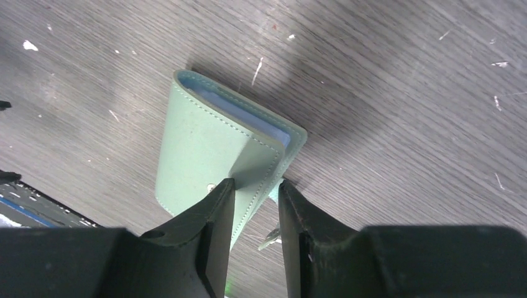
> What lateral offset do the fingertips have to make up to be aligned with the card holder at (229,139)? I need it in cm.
Left 1.2 centimetres
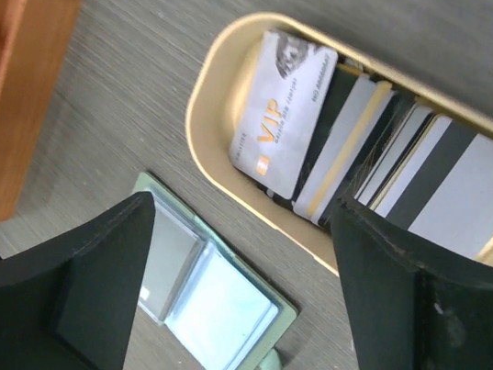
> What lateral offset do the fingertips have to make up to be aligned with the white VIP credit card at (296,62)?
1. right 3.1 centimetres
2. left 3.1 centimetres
1
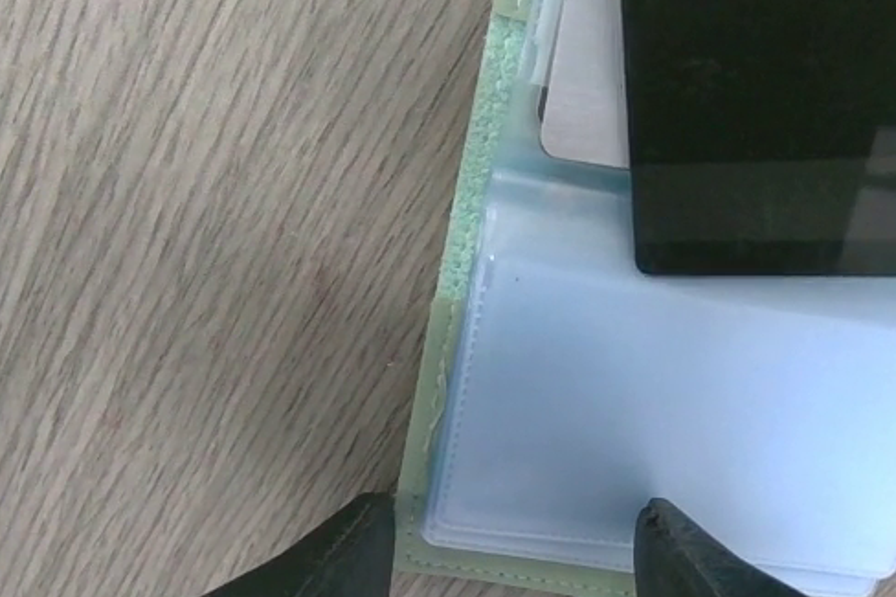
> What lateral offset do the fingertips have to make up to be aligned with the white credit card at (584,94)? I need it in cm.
Right 1.2 centimetres
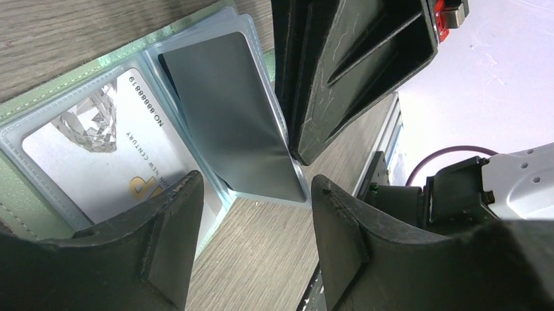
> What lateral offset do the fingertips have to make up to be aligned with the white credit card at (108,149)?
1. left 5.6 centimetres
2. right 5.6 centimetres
1
